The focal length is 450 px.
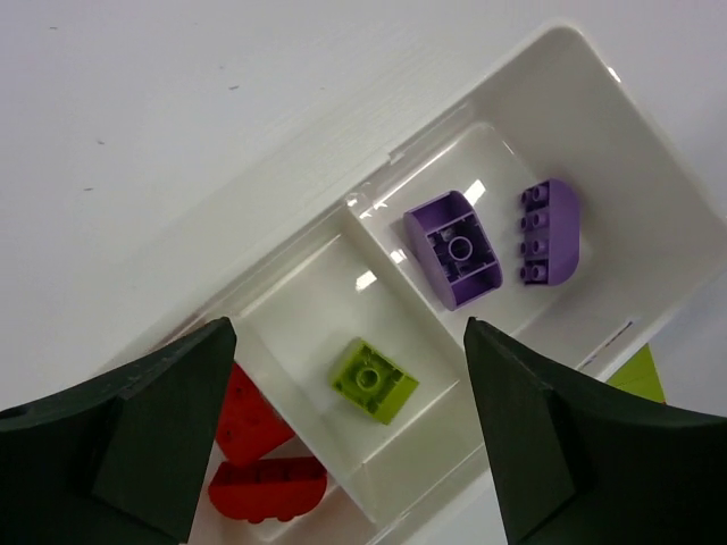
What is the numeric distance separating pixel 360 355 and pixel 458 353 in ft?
0.185

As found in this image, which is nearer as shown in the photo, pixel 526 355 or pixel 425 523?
pixel 526 355

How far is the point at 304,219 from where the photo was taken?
0.607 ft

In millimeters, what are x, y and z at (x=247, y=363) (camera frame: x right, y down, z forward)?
(-59, 44, 216)

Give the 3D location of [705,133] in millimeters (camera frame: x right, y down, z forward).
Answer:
(234, -96, 305)

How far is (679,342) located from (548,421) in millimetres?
283

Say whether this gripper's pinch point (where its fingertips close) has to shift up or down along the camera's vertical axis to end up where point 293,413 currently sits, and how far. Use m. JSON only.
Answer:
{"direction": "down", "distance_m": 0.050}

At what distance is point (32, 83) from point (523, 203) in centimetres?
30.8

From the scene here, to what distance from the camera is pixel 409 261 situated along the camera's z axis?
0.278 metres

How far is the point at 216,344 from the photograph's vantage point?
132mm

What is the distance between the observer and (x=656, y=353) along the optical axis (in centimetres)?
29.8

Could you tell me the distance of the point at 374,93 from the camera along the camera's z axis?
28.1cm

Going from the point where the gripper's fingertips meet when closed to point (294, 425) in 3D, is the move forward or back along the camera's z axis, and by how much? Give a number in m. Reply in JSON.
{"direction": "forward", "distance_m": 0.054}

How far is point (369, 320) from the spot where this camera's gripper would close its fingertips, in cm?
12.6

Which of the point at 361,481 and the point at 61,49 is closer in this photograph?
the point at 361,481

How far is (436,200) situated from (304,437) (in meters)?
0.145

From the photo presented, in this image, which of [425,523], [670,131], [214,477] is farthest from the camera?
[670,131]

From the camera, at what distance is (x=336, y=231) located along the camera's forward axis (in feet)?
0.874

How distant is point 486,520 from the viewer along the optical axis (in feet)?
0.932

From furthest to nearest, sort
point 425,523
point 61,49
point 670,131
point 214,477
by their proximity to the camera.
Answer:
point 670,131 → point 61,49 → point 214,477 → point 425,523

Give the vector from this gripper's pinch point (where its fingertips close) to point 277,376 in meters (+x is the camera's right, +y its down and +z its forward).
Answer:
(-0.042, 0.038, 0.092)

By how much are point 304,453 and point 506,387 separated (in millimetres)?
191

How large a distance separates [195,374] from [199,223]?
174 millimetres

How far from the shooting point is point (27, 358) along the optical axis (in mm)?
259

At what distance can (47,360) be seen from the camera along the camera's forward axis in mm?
260

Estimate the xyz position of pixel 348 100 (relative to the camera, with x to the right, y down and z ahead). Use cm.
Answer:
(-1.2, -10.9, 28.0)

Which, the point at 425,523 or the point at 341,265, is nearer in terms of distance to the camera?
the point at 425,523
